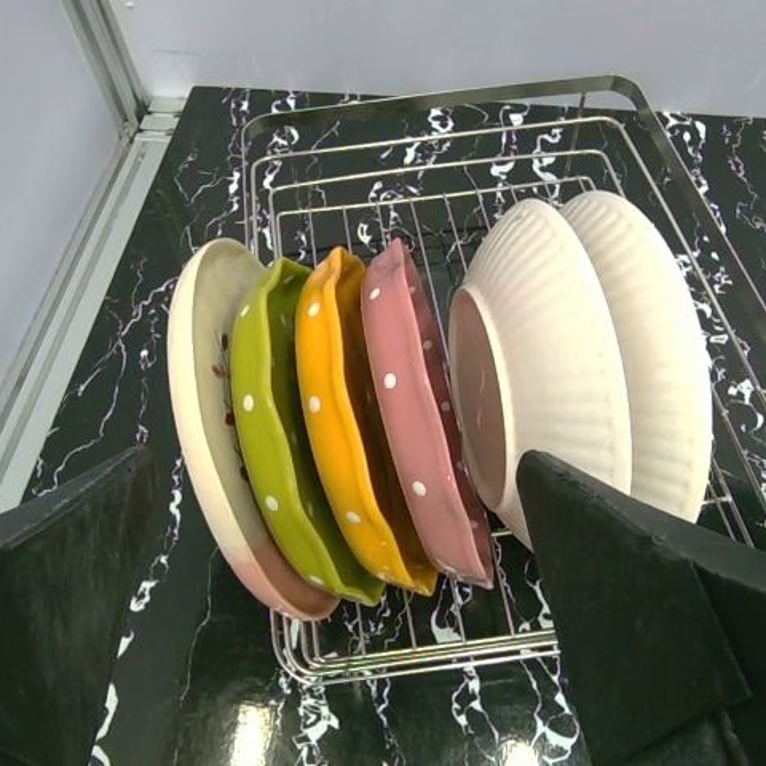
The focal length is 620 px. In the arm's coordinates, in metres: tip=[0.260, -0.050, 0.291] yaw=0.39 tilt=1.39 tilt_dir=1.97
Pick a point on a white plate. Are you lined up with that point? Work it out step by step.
White plate: pixel (661, 342)
Going straight down, the gripper lands at: (364, 640)
Error right in the image ≈ 0.124 m
Error up in the image ≈ 0.085 m
Image right, in the arm's axes = (cos(yaw), sin(yaw)) = (cos(0.39), sin(0.39)) = (0.925, 0.380)
Image up, in the arm's axes = (-sin(yaw), cos(yaw)) = (-0.380, 0.925)
Move = error right * image right + error up * image up = 0.124 * (0.925, 0.380) + 0.085 * (-0.380, 0.925) = (0.082, 0.126) m
Goal = tip + move = (0.260, -0.050) + (0.082, 0.126) = (0.342, 0.076) m
Distance to move = sqrt(0.082^2 + 0.126^2) = 0.150 m
Lined up (within 0.02 m)? 0.150 >= 0.02, so no
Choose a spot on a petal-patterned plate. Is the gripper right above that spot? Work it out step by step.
Petal-patterned plate: pixel (335, 382)
Going straight down, the gripper lands at: (364, 640)
Error right in the image ≈ -0.009 m
Error up in the image ≈ 0.075 m
Image right, in the arm's axes = (cos(yaw), sin(yaw)) = (cos(0.39), sin(0.39)) = (0.925, 0.380)
Image up, in the arm's axes = (-sin(yaw), cos(yaw)) = (-0.380, 0.925)
Move = error right * image right + error up * image up = -0.009 * (0.925, 0.380) + 0.075 * (-0.380, 0.925) = (-0.037, 0.066) m
Goal = tip + move = (0.260, -0.050) + (-0.037, 0.066) = (0.223, 0.016) m
Distance to move = sqrt((-0.037)^2 + 0.066^2) = 0.076 m
Lined up (within 0.02 m)? 0.076 >= 0.02, so no
